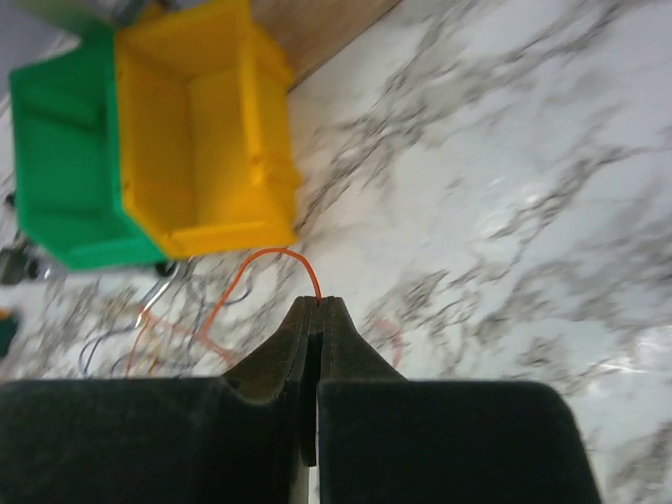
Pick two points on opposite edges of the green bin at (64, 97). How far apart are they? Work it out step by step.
Actual size ≈ 18.3 cm
Edges: (49, 59), (98, 267)
Size in pixels = √((98 − 49)² + (267 − 59)²) = 214 px
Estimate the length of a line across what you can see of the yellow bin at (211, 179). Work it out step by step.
Actual size ≈ 13.3 cm
Edges: (119, 134), (288, 122)
Size in pixels = √((288 − 119)² + (134 − 122)²) = 169 px
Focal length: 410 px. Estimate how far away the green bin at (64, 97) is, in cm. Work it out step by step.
Distance from the camera = focal length × actual size ÷ size in pixels = 410 × 18.3 ÷ 214 = 35.1 cm
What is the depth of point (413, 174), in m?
0.33
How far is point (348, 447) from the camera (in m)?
0.03
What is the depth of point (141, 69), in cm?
33.3
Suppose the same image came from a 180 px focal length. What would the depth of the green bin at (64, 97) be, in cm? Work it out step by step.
Distance from the camera = focal length × actual size ÷ size in pixels = 180 × 18.3 ÷ 214 = 15.4 cm
